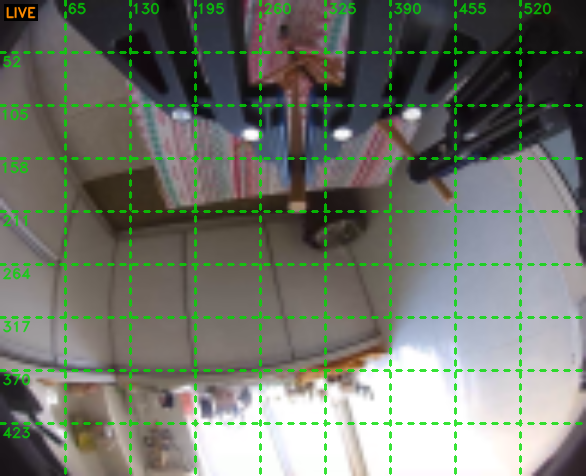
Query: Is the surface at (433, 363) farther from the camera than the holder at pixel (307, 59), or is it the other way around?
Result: surface at (433, 363)
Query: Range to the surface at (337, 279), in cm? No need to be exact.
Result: 101
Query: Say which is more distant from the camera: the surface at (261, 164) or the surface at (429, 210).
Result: surface at (429, 210)
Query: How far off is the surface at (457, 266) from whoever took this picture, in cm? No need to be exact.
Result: 50
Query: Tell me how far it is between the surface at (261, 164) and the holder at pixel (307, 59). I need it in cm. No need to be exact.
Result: 28
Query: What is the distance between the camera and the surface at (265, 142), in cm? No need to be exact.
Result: 9
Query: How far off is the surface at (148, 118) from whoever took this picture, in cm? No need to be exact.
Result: 30
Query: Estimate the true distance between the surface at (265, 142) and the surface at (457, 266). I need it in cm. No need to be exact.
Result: 63
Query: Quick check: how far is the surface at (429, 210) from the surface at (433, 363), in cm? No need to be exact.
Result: 52
